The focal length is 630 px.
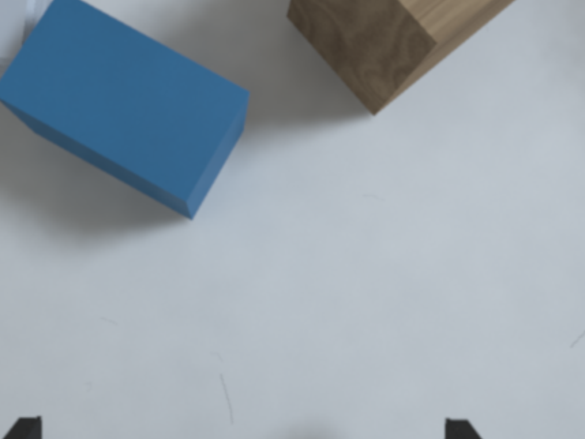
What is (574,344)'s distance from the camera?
18.2cm

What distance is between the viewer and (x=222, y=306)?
17.2cm

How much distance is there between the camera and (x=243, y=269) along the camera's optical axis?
0.569 feet

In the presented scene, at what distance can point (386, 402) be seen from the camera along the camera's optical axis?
17.4cm

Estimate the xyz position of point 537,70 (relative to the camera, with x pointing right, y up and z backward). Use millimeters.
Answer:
(73, 45, -191)

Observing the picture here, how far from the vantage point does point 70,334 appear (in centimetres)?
16.6

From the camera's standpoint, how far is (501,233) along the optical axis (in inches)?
7.23

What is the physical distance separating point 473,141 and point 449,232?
28mm

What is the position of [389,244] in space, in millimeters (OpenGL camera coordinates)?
(27, -7, -179)

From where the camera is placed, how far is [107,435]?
16.4 centimetres

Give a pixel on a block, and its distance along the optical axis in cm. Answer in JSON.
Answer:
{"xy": [124, 102], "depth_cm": 14.0}

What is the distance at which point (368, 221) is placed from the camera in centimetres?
17.9
